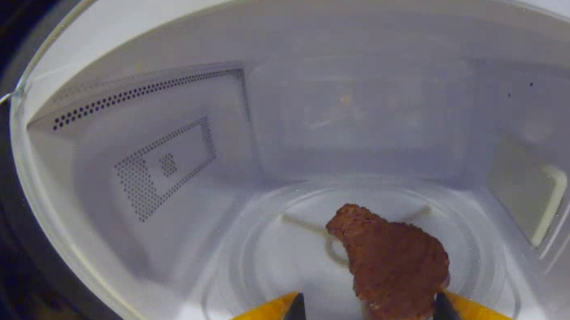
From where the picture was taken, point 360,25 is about 0.266 metres away.
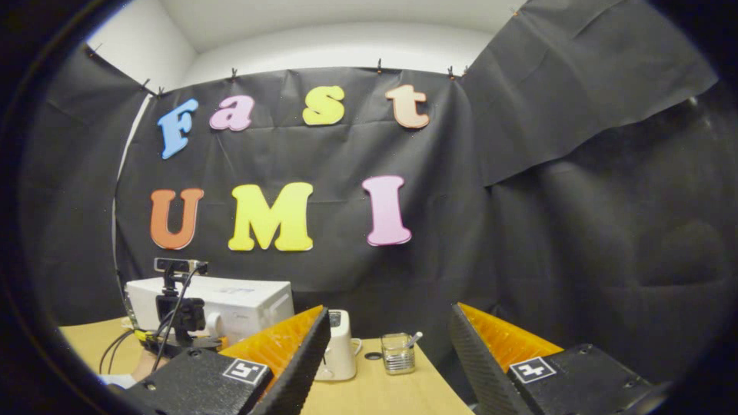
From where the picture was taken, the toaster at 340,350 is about 0.466 metres away.
